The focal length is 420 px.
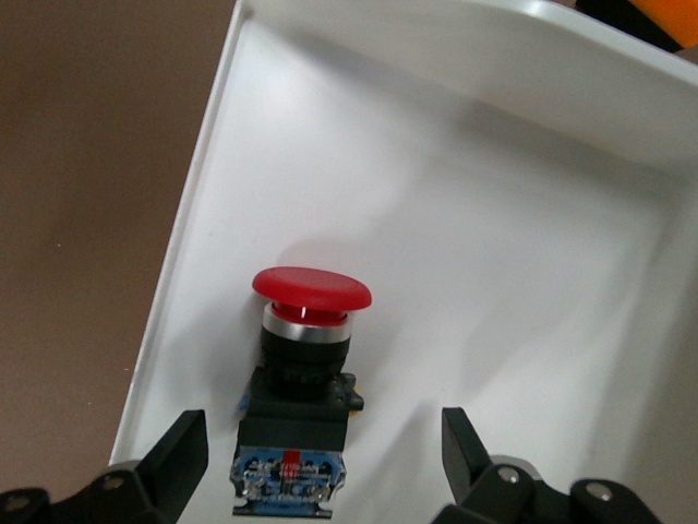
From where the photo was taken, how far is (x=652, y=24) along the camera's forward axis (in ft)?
0.95

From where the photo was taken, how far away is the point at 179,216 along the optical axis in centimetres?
14.1

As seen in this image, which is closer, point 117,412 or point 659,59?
point 659,59

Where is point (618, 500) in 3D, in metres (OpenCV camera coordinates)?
(0.060, 0.053, 0.093)

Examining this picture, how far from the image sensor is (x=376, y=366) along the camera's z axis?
0.17 m

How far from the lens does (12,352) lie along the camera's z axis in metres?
0.29

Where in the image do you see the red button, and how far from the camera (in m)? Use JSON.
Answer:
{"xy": [305, 370], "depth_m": 0.129}

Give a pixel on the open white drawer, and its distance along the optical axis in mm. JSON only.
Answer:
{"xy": [196, 218], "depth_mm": 144}

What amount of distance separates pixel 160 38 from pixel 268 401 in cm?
25.7

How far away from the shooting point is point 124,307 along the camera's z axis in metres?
0.29

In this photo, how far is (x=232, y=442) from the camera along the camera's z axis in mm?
161

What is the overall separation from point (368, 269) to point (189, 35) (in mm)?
220

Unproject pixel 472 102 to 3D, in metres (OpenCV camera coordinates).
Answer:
(0.046, -0.061, 0.159)

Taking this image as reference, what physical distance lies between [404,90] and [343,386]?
109 millimetres

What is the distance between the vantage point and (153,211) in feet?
0.94

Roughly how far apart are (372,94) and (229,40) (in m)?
0.05

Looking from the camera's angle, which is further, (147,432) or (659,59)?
(147,432)

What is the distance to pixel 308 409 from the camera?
12.9cm

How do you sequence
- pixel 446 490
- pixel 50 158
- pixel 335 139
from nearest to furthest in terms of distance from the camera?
pixel 335 139, pixel 446 490, pixel 50 158
